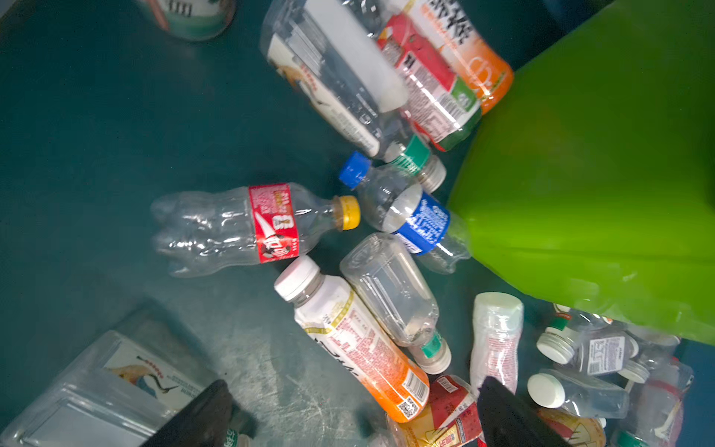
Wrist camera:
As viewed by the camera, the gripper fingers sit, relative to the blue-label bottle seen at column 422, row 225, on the left.
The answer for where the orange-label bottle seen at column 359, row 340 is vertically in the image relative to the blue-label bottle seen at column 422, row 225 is down.
